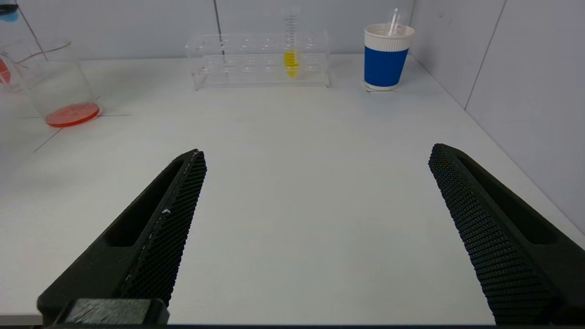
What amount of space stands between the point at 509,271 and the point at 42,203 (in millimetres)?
393

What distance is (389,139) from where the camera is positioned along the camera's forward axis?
0.388 m

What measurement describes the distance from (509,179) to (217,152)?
1.104 feet

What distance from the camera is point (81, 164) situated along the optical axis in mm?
358

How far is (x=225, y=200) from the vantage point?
0.305 m

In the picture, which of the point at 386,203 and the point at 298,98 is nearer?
the point at 386,203

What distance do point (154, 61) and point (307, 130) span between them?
0.439 m

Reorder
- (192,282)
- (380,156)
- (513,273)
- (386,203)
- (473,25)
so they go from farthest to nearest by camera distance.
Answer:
(473,25), (380,156), (386,203), (192,282), (513,273)

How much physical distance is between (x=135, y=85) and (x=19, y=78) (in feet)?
0.562

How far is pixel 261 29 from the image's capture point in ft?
2.079

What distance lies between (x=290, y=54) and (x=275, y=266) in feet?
1.224

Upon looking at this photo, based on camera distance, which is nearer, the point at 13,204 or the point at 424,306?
the point at 424,306

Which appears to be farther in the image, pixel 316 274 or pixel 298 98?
pixel 298 98

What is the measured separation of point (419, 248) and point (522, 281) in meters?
0.195

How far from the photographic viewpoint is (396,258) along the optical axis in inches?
9.75

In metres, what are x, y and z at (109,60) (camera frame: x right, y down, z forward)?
(-0.414, -0.240, 0.658)

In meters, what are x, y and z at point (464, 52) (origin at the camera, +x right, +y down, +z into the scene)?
(0.253, -0.173, 0.442)

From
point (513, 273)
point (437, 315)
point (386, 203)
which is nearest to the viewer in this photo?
point (513, 273)

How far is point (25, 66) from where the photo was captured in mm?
377

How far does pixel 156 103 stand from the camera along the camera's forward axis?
0.482 m

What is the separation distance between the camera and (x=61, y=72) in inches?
15.71

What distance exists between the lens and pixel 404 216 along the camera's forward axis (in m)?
0.284

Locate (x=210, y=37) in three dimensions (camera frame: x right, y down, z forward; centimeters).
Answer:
(-17.4, -27.0, 61.0)
